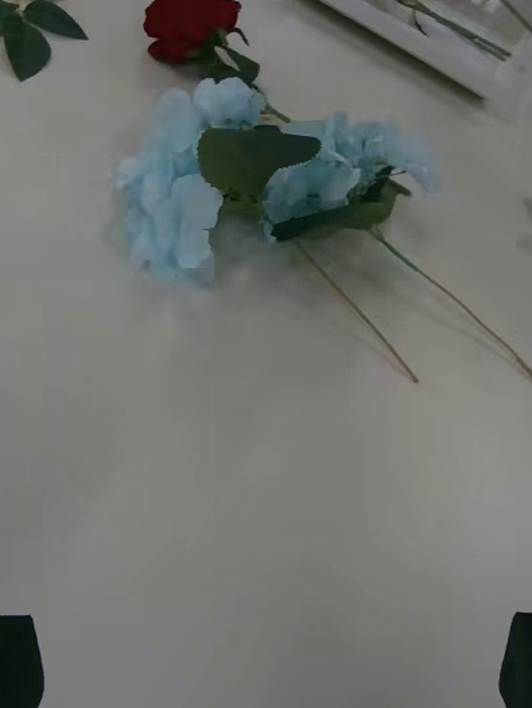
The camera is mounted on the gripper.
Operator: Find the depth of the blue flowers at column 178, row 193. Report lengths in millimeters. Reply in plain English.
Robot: It's roughly 374 mm from the lens.
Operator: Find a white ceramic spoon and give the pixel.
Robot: I don't see a white ceramic spoon.
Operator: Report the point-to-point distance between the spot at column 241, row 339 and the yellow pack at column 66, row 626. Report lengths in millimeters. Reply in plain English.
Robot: This photo doesn't show any yellow pack.
